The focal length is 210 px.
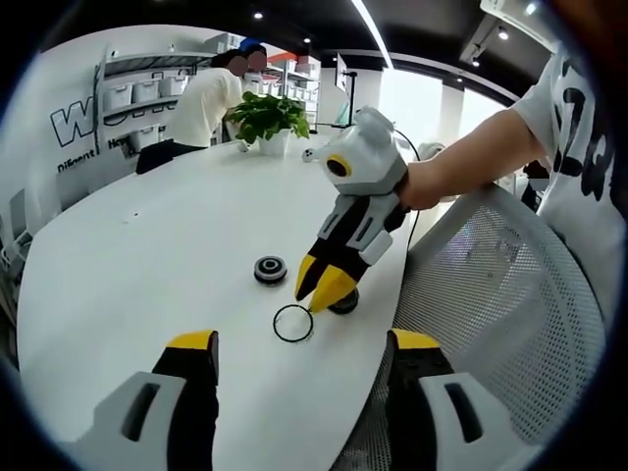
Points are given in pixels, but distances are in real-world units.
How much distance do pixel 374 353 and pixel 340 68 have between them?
227.9cm

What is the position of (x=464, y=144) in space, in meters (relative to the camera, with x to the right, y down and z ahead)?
(0.199, -0.123, 0.195)

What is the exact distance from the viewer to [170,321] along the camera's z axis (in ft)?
0.637

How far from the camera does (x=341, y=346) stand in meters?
0.200

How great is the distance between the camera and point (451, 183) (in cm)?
20.7

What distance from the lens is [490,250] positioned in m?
0.182

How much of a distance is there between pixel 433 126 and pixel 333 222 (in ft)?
17.899

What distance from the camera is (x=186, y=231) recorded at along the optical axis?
0.350 meters

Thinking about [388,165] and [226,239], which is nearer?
[388,165]

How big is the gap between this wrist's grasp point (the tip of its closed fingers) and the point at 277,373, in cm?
9.7

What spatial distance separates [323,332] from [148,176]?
0.918m

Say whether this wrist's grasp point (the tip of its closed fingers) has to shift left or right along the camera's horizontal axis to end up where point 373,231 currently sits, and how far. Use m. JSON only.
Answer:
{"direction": "right", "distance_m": 0.052}

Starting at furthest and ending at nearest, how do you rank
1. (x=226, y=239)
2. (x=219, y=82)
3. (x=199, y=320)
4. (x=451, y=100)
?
(x=451, y=100) → (x=219, y=82) → (x=226, y=239) → (x=199, y=320)

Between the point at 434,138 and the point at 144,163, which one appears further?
the point at 434,138

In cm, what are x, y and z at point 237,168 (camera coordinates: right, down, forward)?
(-27.0, -26.0, 69.8)

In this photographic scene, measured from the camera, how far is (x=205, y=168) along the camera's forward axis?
70.4 centimetres

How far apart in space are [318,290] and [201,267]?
0.192 metres

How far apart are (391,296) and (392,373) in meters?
0.202

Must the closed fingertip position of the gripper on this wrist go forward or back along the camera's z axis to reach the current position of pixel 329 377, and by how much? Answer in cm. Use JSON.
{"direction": "forward", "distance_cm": 5.4}

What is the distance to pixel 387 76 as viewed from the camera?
3.833 metres

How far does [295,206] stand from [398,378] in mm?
420

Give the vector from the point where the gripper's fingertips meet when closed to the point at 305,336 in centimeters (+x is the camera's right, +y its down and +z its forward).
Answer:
(-1.0, 4.6, 9.1)

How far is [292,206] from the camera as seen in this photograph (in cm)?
45.8

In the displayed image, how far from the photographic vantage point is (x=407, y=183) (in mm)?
200

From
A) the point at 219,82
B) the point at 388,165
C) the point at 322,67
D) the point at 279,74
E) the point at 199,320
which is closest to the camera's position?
the point at 388,165

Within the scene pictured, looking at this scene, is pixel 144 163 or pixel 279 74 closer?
pixel 144 163

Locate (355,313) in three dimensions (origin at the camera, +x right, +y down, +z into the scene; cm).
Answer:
(5.4, 9.0, 23.7)
